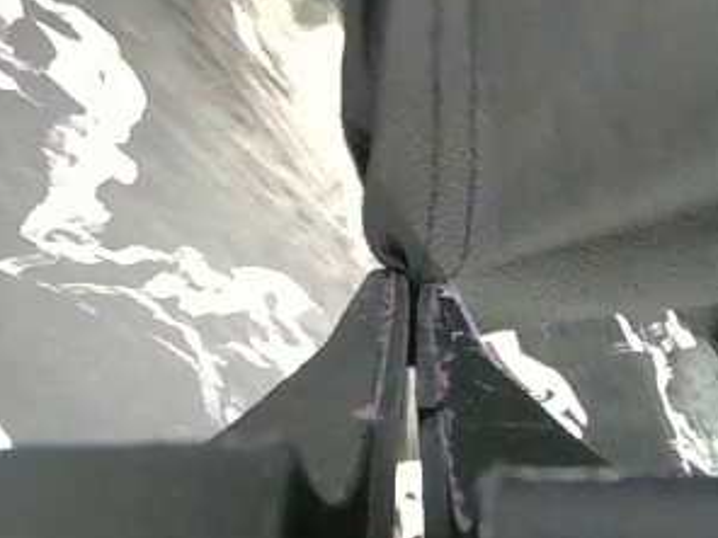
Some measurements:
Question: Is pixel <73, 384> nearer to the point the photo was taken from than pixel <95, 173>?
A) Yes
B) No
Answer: B)

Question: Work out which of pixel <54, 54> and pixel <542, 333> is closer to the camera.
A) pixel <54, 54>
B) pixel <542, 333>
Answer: A)

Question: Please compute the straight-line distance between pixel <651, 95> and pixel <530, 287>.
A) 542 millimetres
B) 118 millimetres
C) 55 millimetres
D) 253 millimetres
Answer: C)

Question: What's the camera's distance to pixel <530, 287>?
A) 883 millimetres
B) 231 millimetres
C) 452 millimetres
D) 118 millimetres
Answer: B)

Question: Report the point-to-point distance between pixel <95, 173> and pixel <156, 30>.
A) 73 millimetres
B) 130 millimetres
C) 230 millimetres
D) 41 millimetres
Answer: D)

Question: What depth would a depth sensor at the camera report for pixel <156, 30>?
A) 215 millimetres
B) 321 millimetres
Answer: A)

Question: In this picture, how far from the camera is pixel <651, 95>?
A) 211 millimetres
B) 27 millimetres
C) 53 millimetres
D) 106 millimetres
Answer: A)

